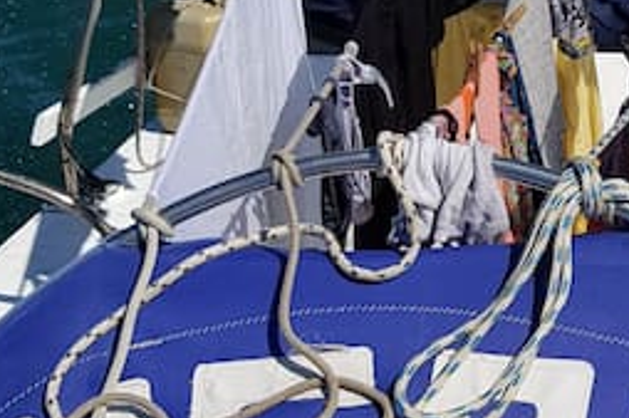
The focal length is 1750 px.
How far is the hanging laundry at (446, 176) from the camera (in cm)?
434.0
